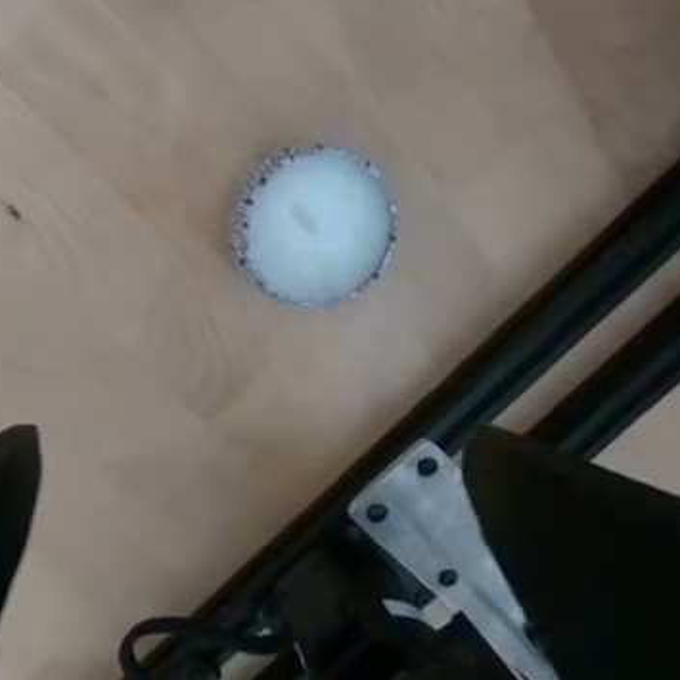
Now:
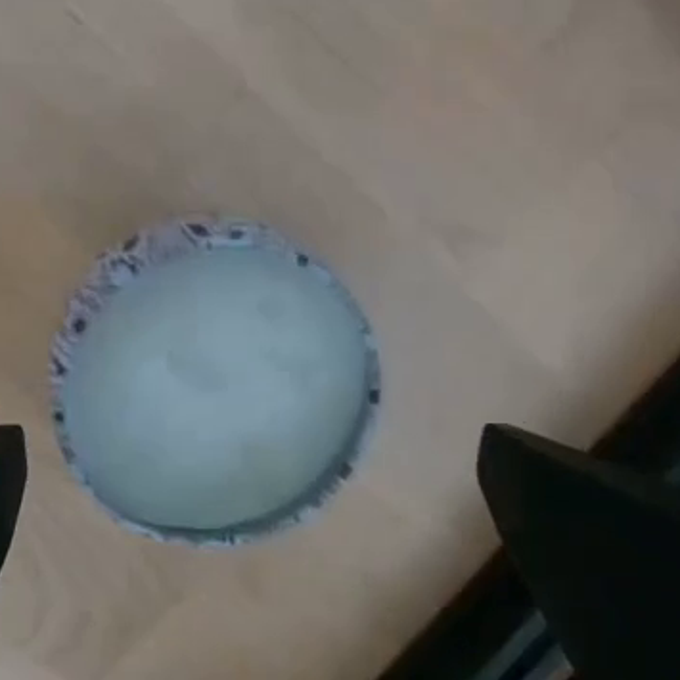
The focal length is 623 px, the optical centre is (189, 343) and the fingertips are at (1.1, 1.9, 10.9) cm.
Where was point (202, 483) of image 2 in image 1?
[304, 274]
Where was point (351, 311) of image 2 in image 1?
[386, 192]
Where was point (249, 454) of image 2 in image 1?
[329, 262]
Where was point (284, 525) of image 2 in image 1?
[343, 302]
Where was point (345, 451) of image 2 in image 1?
[376, 267]
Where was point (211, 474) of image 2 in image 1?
[309, 270]
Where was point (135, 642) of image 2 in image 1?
[245, 387]
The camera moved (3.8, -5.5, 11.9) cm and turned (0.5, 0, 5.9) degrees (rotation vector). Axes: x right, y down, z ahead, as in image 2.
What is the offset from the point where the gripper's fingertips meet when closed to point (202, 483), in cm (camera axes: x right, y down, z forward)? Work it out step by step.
In image 1: (304, 274)
Lens distortion: small
Corrected for the turn = (304, 274) rotated by (-0.5, 0, -5.9) degrees = (296, 268)
Parallax in y = 268 - 483 = -215 px
Pixels from centre = 268 - 343 = -75 px
Depth = (focal length * move down - pixels from centre * move ahead) / parallax = (623 * (-5.5) - (-75) * 11.9) / (-215) = (-3426.5 - (-892.5)) / (-215) = -2534 / (-215) = 11.8 cm
Right of the camera = (x - centre x) * depth / focal length = (202 - 189) * 11.8 / 623 = 0.2 cm
Down from the camera = (y - centre y) * depth / focal length = (483 - 343) * 11.8 / 623 = 2.7 cm
Offset = (right, down, depth) - fingertips = (0.2, 2.7, 11.8) - (1.1, 1.9, 10.9) = (-0.9, 0.8, 0.9) cm
Is that point where the fingertips would close? maybe
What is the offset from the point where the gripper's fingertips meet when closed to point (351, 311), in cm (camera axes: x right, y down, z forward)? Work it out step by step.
In image 1: (386, 192)
Lens distortion: small
Corrected for the turn = (386, 192) rotated by (-0.5, 0, -5.9) degrees = (369, 178)
Parallax in y = 178 - 311 = -133 px
Pixels from centre = 178 - 343 = -165 px
Depth = (focal length * move down - pixels from centre * move ahead) / parallax = (623 * (-5.5) - (-165) * 11.9) / (-133) = (-3426.5 - (-1963.5)) / (-133) = -1463 / (-133) = 11.0 cm
Right of the camera = (x - centre x) * depth / focal length = (351 - 189) * 11.0 / 623 = 2.9 cm
Down from the camera = (y - centre y) * depth / focal length = (311 - 343) * 11.0 / 623 = -0.6 cm
Offset = (right, down, depth) - fingertips = (2.9, -0.6, 11.0) - (1.1, 1.9, 10.9) = (1.8, -2.5, 0.1) cm
Is that point where the fingertips would close? no
